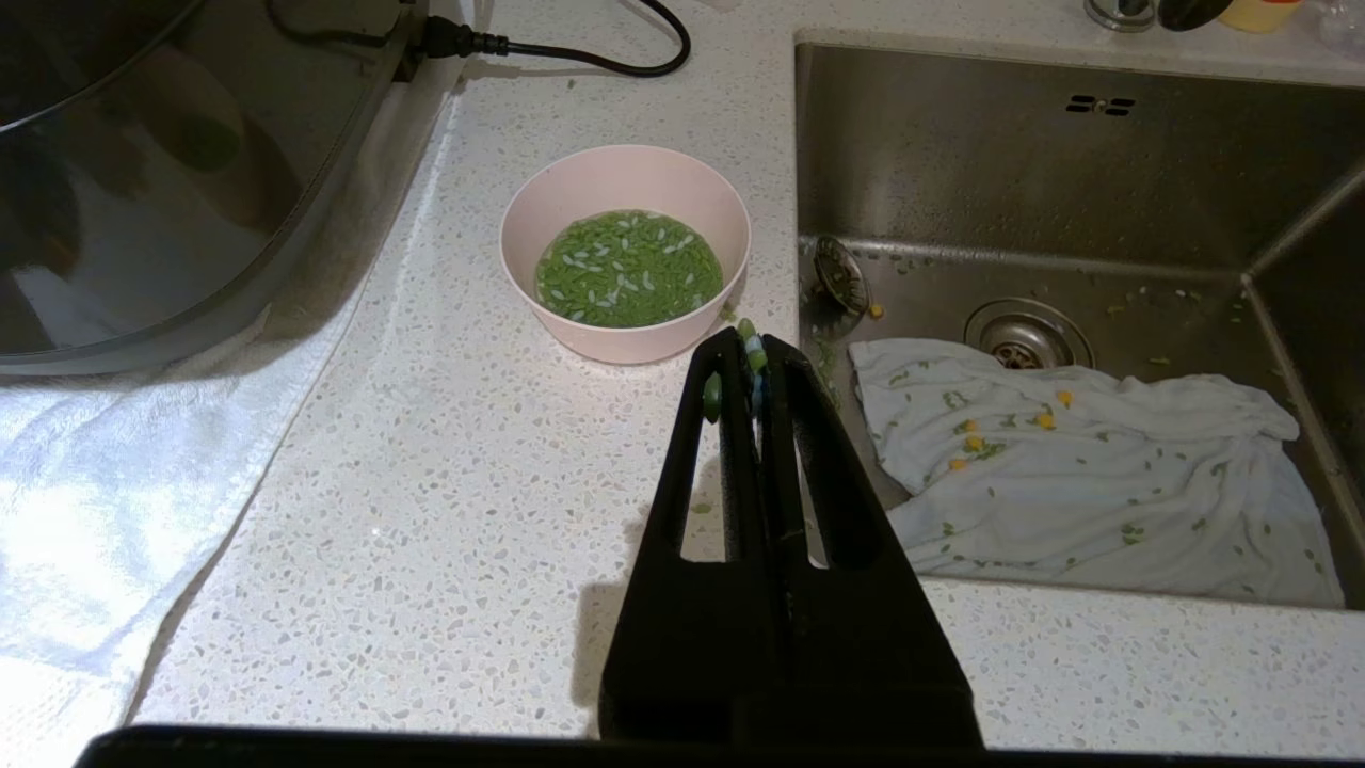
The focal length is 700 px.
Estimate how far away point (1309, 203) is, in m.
0.60
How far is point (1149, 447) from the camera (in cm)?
56.5
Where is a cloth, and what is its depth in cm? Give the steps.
Location: (1089, 460)
Opposite edges: (876, 453), (1308, 489)
Size in pixels = √((1308 − 876)² + (489 − 453)²) = 433 px
True size ≈ 35.9 cm
Depth = focal length × true size ÷ size in pixels = 700 × 35.9 ÷ 433 = 58.0 cm
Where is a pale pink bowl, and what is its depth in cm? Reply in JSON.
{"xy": [625, 251], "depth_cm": 37.3}
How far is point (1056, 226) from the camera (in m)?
0.64
